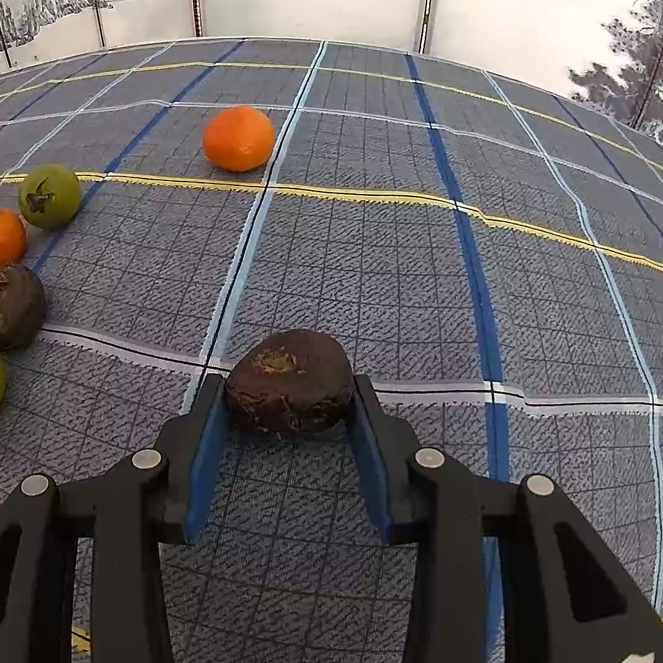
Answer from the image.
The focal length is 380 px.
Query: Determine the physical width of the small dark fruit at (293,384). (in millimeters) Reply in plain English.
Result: roughly 37 millimetres
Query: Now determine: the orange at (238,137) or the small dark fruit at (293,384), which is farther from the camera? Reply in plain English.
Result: The orange, I'd say.
